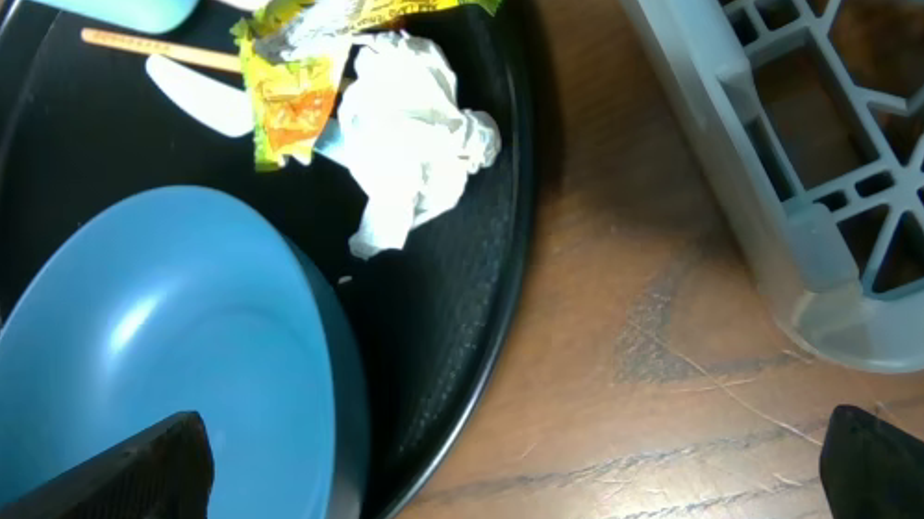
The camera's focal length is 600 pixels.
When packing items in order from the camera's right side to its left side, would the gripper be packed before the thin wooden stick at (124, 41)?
yes
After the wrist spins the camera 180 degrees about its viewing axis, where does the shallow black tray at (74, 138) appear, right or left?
right
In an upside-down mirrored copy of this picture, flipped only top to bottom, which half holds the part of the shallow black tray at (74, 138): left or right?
left
